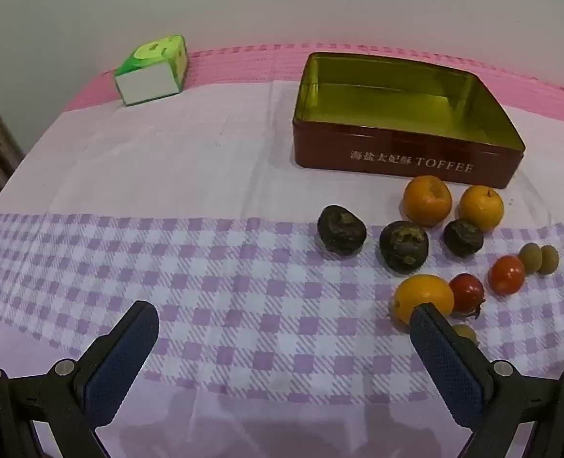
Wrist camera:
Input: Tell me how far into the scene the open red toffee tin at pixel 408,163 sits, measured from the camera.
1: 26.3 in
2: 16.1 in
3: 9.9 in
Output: 3
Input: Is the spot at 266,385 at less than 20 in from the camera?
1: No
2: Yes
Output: 2
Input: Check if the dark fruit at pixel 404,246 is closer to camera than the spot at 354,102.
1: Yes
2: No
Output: 1
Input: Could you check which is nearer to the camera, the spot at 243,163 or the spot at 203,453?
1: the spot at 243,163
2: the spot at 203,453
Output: 2
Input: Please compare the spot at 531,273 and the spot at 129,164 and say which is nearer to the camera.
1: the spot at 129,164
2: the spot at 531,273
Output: 2
